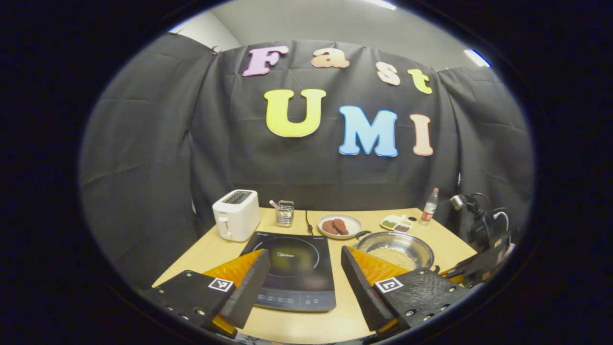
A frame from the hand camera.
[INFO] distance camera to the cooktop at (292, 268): 38 cm.
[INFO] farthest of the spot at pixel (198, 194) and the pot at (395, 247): The spot at pixel (198, 194).
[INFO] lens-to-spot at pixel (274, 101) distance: 81 cm.
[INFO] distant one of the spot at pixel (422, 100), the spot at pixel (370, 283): The spot at pixel (422, 100).
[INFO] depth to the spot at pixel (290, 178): 91 cm.
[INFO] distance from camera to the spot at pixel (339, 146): 87 cm.
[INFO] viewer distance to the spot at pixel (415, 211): 87 cm.
